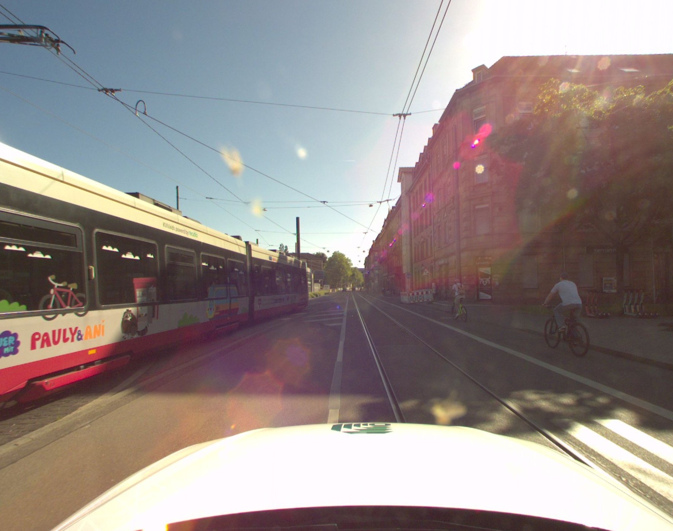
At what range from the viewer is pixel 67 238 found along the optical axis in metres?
8.19

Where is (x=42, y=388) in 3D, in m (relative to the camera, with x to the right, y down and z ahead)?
(-3.81, 1.59, 4.91)

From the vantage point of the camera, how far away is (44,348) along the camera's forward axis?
4850 millimetres

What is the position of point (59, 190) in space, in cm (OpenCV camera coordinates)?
(-382, -101, 536)

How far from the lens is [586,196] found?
17.4 metres

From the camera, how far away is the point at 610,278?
23.7 metres

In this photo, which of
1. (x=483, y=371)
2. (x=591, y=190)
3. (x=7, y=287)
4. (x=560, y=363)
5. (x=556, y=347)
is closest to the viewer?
(x=7, y=287)

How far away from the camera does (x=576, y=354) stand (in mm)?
7601

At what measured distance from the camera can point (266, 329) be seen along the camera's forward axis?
13.2m

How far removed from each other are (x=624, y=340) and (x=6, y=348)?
1162 cm

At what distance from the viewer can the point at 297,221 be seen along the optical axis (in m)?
58.1

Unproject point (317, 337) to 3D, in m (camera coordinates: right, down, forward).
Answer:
(-0.54, 2.16, 10.97)

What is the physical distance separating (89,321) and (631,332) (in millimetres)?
12626

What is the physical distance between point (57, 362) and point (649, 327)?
1445cm

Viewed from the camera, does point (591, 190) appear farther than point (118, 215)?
Yes

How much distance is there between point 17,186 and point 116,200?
189cm

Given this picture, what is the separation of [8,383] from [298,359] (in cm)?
447

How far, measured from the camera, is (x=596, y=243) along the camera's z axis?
24062 mm

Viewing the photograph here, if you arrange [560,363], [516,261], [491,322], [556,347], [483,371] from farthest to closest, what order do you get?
[516,261] > [491,322] > [556,347] > [560,363] > [483,371]

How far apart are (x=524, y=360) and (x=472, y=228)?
20.2 m

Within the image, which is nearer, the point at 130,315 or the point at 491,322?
the point at 130,315

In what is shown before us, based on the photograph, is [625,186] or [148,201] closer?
[148,201]

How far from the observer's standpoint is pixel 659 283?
24.0 metres
